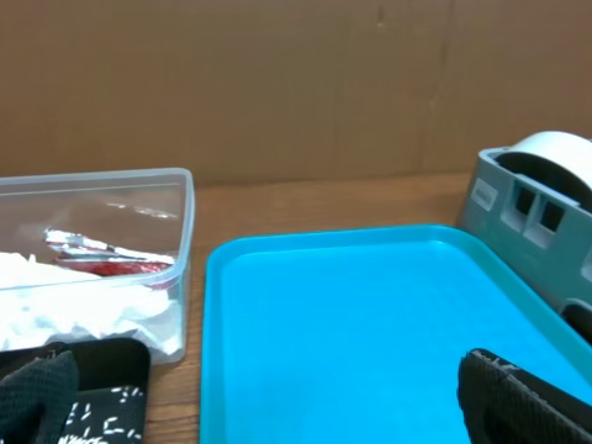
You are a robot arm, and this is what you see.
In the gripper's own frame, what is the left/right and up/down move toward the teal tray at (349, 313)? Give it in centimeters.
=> 7.2 centimeters to the right / 16.5 centimeters down
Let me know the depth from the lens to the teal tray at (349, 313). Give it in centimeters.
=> 36.8 centimeters
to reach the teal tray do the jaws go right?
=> yep
